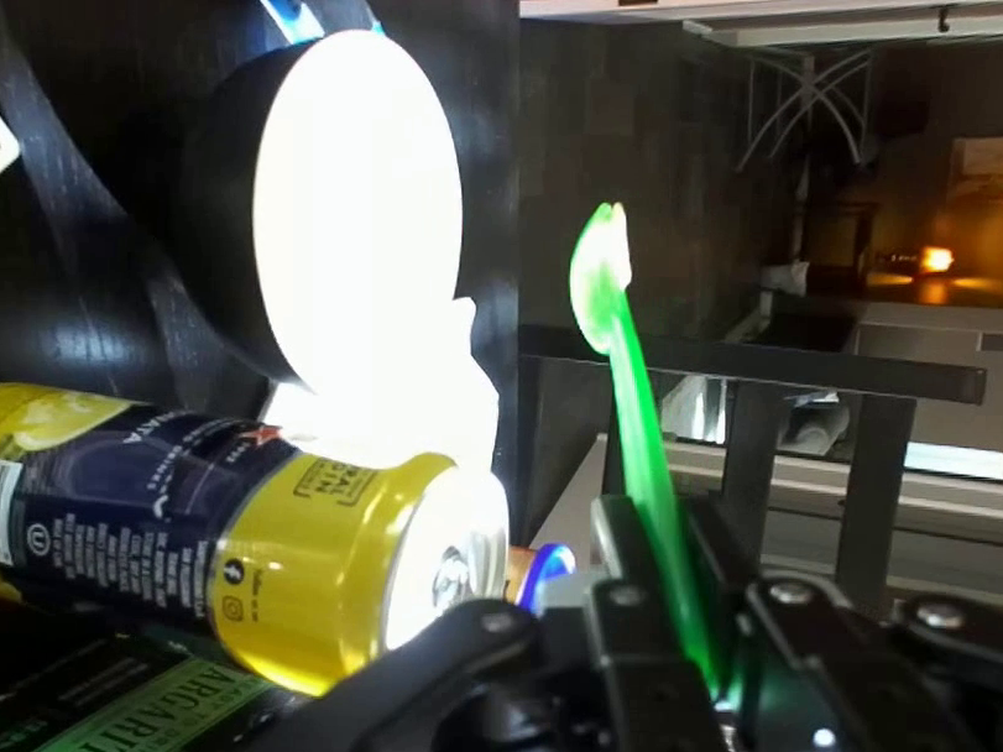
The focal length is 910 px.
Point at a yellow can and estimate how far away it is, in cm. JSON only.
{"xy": [92, 502], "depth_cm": 20.1}
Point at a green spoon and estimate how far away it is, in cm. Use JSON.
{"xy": [647, 461], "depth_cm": 16.1}
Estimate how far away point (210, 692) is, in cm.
25.7
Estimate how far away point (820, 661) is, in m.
0.10
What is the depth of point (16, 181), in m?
0.25
